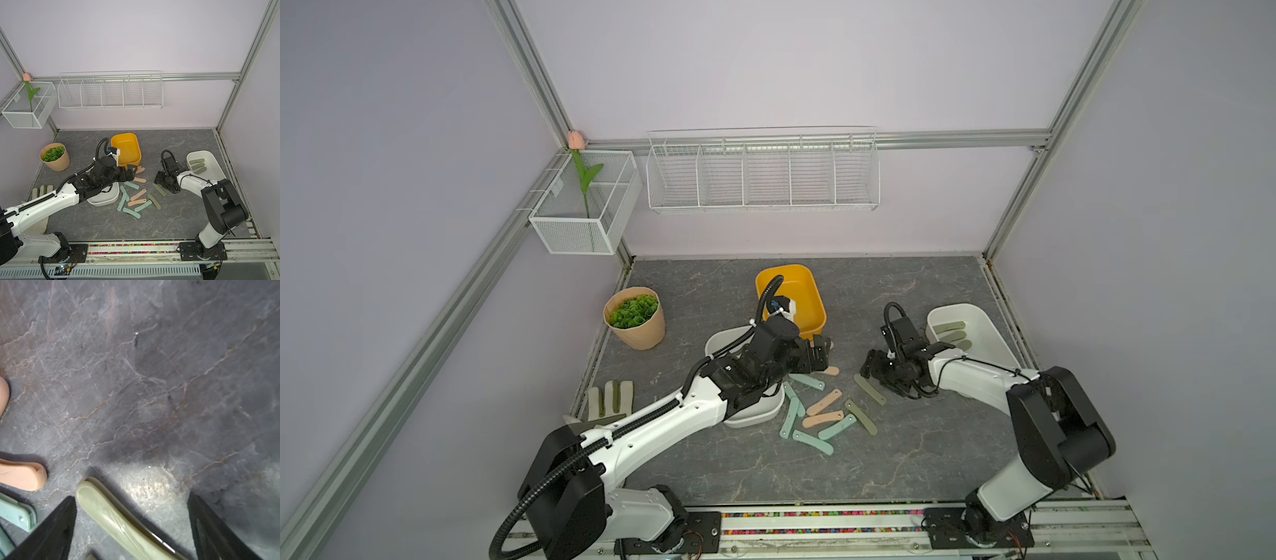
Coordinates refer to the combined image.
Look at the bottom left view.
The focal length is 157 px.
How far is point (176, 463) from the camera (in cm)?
9.2
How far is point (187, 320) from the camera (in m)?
0.077
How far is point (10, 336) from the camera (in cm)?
12.2
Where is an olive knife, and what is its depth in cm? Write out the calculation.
Location: (114, 522)
Edges: (116, 541), (136, 518)
Span in pixels = √((136 - 116)² + (541 - 518)²) = 30 px
Physical span ≈ 2.2 cm
Distance = focal length · physical span / span in pixels = 157 · 2.2 / 30 = 11.5 cm
